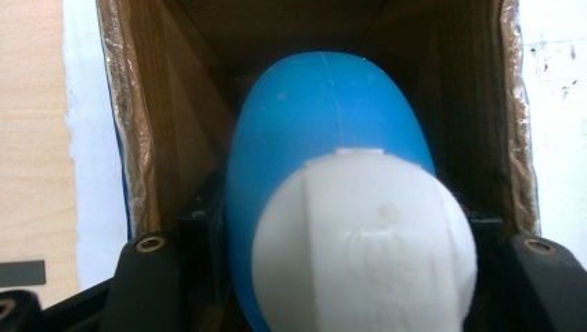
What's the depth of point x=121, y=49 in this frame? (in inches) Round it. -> 3 inches
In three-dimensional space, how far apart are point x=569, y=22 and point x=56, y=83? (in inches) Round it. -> 16 inches
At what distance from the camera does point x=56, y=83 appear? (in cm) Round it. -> 24 centimeters
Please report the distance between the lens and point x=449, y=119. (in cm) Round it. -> 9 centimeters
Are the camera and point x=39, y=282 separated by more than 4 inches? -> yes
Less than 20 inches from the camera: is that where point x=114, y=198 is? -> yes
